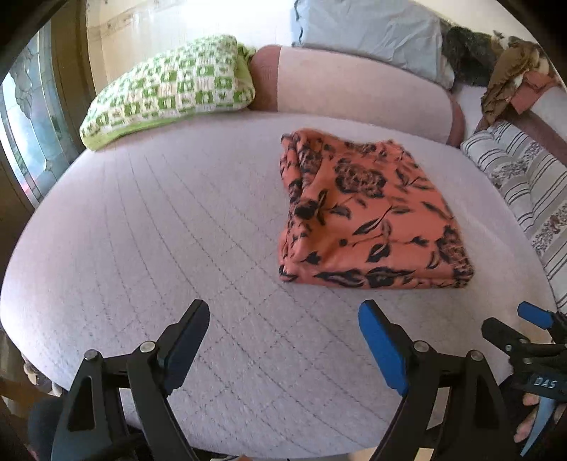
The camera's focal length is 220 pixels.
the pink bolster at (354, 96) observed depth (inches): 22.5
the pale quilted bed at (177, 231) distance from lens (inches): 9.5
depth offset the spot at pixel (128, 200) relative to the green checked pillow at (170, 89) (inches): -6.2
